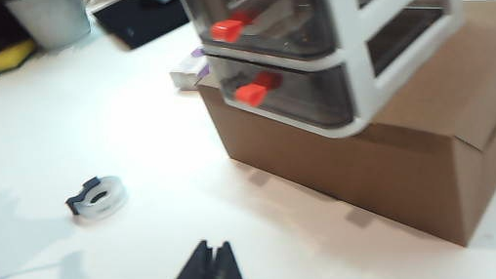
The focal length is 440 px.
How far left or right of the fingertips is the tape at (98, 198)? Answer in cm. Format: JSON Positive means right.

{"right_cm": -16}

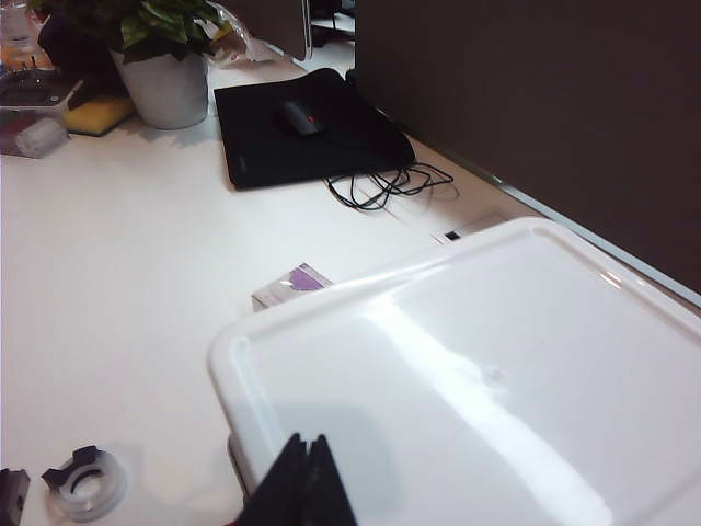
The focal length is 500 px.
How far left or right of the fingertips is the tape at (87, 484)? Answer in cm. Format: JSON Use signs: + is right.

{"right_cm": -21}

